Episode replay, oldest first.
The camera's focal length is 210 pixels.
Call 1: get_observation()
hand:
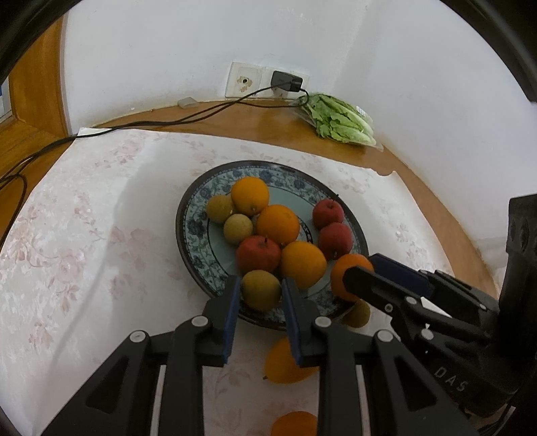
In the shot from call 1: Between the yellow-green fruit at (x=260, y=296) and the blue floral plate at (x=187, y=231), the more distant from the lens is the blue floral plate.
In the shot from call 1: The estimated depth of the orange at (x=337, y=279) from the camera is 13.7 centimeters.
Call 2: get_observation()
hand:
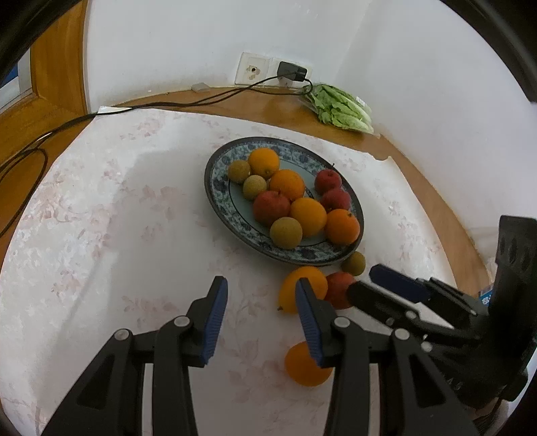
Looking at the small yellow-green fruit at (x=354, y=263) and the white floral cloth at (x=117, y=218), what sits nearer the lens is the white floral cloth.
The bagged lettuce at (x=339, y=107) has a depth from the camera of 42.1 centimeters.
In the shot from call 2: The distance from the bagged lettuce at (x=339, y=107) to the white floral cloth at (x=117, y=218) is 48.6 centimeters.
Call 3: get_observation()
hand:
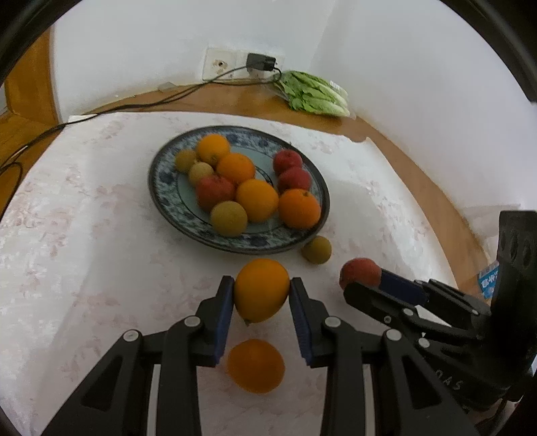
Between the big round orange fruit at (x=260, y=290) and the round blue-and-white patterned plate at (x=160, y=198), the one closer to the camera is the big round orange fruit.
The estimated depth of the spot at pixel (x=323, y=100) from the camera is 41.6 centimeters.
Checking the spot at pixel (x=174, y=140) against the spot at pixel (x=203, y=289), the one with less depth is the spot at pixel (x=203, y=289).
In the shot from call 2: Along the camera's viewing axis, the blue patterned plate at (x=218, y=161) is 20.3 centimeters out.
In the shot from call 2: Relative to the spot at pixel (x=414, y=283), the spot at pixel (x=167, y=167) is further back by 6.5 centimeters.
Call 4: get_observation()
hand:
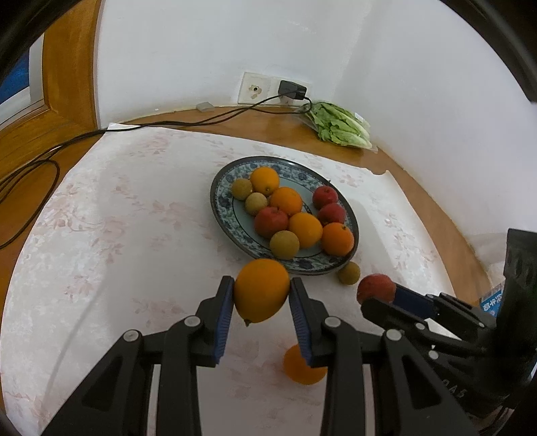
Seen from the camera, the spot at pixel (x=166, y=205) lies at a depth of 19.7 centimeters.
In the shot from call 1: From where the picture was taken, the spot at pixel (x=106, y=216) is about 14.4 centimeters away.
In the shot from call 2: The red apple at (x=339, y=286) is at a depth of 14.4 centimeters.
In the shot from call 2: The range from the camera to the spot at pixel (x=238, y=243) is 17.1 centimeters.
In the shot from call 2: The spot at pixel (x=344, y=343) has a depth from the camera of 6.3 centimeters.
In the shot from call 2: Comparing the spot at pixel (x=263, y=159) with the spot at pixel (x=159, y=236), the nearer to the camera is the spot at pixel (x=159, y=236).
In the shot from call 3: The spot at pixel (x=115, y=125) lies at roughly 22.1 centimeters from the camera.
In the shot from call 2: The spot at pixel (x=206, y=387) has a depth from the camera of 9.5 centimeters.
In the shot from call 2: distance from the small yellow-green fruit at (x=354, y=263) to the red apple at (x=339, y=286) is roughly 4.2 centimeters
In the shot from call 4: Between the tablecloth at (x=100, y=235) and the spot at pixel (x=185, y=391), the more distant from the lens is the tablecloth at (x=100, y=235).
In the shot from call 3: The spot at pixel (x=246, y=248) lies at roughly 14.4 centimeters from the camera.
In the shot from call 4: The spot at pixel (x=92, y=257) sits 13.2 centimeters from the camera.
